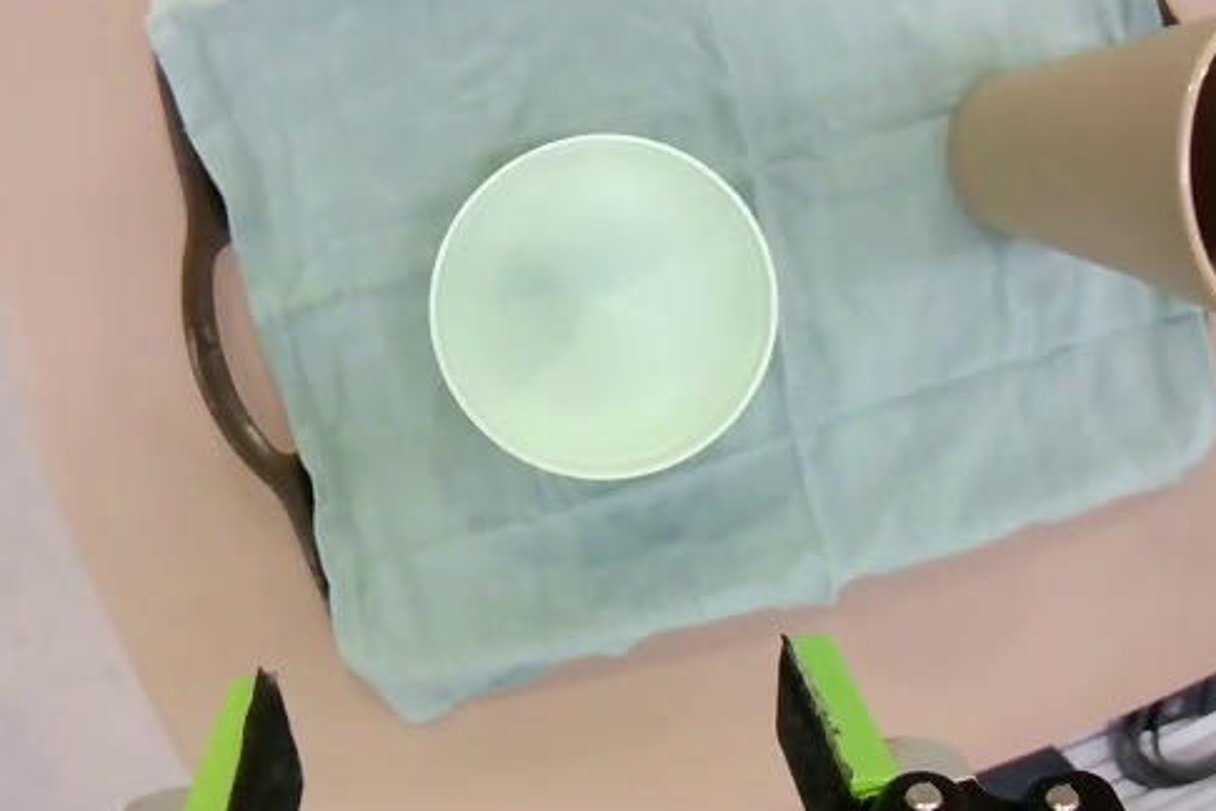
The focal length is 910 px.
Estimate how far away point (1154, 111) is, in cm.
18.8
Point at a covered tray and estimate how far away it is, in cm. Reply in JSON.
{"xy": [208, 336], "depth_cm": 31.7}
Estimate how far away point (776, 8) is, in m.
0.319
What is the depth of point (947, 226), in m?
0.342
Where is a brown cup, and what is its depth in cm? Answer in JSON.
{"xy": [1154, 168], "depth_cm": 18.9}
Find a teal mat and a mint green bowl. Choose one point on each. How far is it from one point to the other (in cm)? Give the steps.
Teal mat: pixel (829, 6), depth ~ 31.9 cm
Mint green bowl: pixel (606, 309), depth ~ 34.0 cm
Gap across the image ~ 14.3 cm
Depth gap = 34.0 - 31.9 = 2.1 cm
Distance = sqrt(gap across the image**2 + depth gap**2) = sqrt(14.3**2 + 2.1**2) = 14.5 cm
